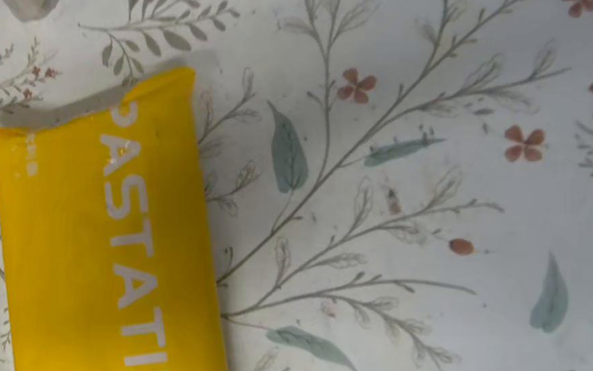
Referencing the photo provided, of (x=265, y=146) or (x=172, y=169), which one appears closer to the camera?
(x=172, y=169)

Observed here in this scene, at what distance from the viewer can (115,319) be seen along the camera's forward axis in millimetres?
155

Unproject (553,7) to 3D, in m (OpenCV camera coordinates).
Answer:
(0.089, -0.061, 0.219)

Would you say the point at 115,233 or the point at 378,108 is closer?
the point at 115,233

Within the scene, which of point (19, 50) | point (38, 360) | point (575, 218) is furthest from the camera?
point (575, 218)

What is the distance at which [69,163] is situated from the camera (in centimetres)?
16.0

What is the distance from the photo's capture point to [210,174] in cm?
19.2

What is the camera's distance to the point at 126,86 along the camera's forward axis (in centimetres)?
19.0

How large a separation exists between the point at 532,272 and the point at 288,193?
0.294 ft

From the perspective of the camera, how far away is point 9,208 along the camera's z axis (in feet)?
0.515

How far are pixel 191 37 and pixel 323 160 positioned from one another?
74mm

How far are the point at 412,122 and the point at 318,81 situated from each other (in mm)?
39

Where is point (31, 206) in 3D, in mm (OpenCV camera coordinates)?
(-101, 7, 156)

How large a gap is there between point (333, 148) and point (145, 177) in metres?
0.077

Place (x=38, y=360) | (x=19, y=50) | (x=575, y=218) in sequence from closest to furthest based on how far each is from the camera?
1. (x=38, y=360)
2. (x=19, y=50)
3. (x=575, y=218)

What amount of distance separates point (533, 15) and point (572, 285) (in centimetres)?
9.5

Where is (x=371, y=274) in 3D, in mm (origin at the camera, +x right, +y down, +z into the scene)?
(26, 33, 195)

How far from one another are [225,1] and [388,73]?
0.071 m

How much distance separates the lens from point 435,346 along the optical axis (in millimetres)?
195

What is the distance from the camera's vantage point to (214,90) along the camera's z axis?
0.196 metres

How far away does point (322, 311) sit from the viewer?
0.625ft

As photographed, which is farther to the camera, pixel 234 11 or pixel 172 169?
pixel 234 11

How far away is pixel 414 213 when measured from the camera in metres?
0.201
